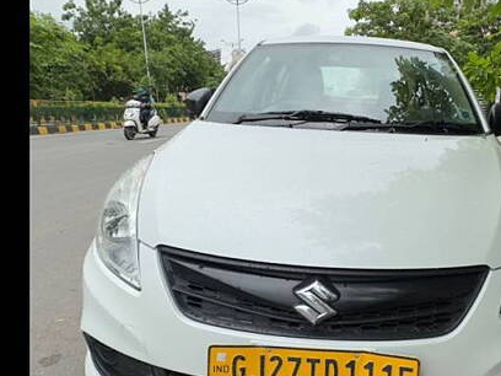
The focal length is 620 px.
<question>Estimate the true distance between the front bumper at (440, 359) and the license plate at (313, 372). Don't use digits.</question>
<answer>thirty-four centimetres</answer>
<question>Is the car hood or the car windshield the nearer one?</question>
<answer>the car hood</answer>
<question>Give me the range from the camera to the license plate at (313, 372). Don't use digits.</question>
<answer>one hundred sixty-five centimetres</answer>
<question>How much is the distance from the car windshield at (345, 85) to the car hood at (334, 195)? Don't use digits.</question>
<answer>one hundred eighteen centimetres</answer>
